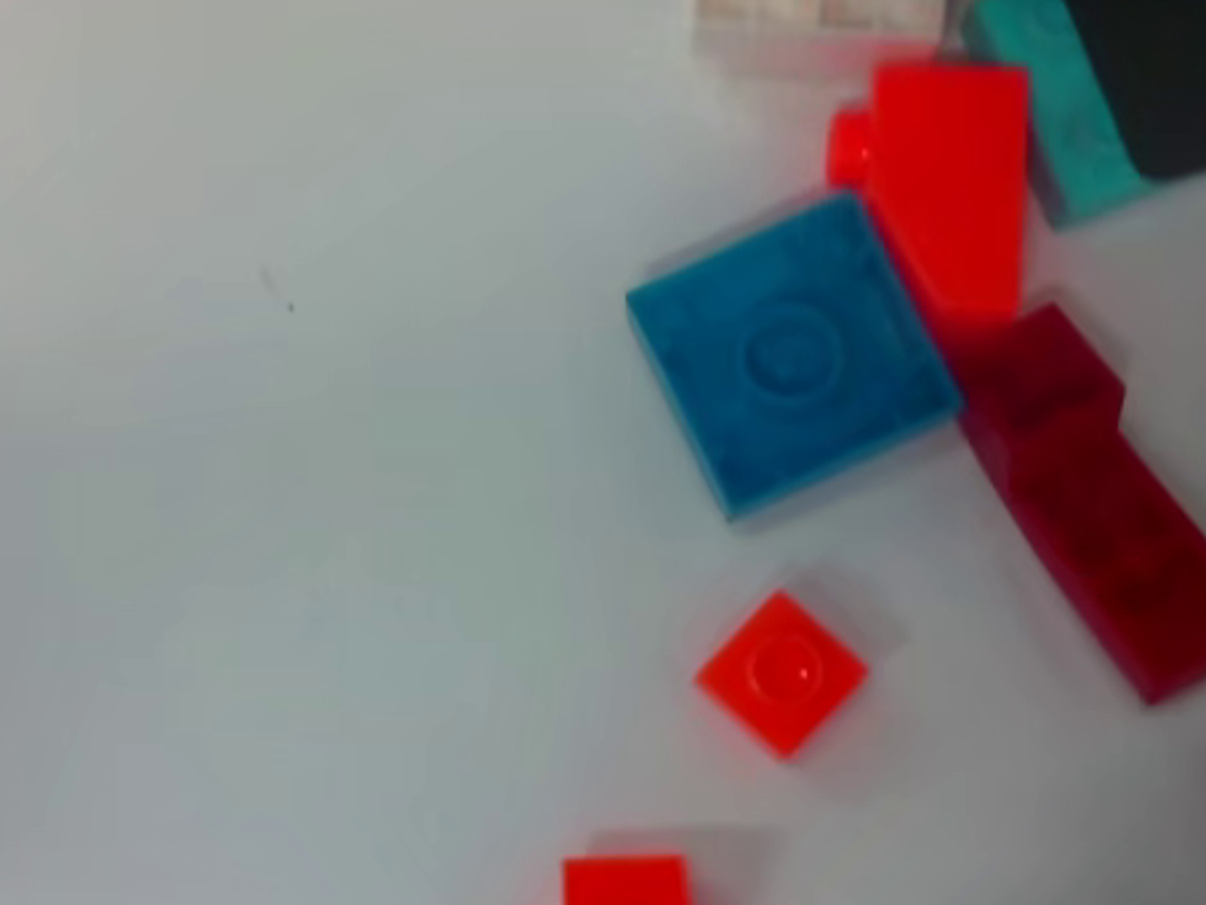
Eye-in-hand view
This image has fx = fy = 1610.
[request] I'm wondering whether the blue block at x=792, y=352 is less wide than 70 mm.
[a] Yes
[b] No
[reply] a
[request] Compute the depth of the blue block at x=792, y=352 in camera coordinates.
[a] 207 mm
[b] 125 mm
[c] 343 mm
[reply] a
